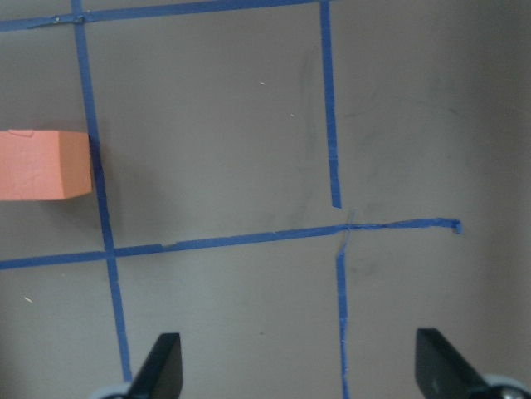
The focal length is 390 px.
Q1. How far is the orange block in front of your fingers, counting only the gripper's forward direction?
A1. 7.2 in.

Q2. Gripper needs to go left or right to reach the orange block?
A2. Left, no doubt.

